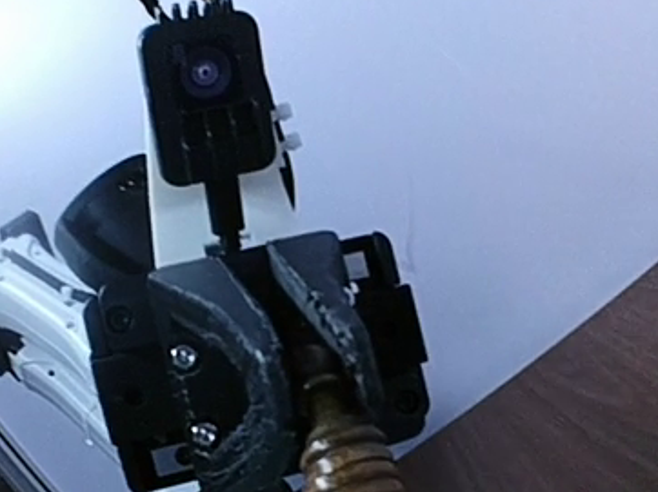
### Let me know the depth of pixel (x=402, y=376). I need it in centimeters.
The camera is 18.9 centimeters from pixel (x=402, y=376).

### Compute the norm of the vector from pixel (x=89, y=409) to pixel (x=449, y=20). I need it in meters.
Somewhere around 0.522 meters.

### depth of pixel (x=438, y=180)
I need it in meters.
0.645 meters or so.

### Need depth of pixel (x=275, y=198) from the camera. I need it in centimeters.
Looks like 19.8 centimeters.

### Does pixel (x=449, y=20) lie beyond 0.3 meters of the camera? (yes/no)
yes

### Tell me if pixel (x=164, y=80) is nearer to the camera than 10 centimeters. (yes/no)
no

